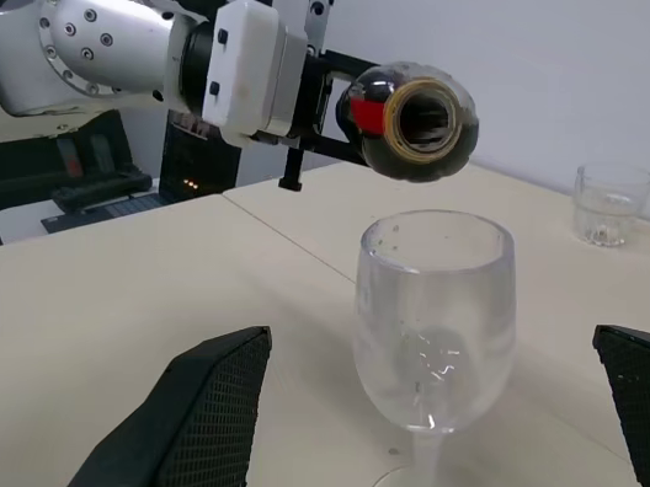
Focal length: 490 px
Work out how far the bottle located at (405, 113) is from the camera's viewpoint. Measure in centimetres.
19.6 centimetres
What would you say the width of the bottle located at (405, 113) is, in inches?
1.9 inches
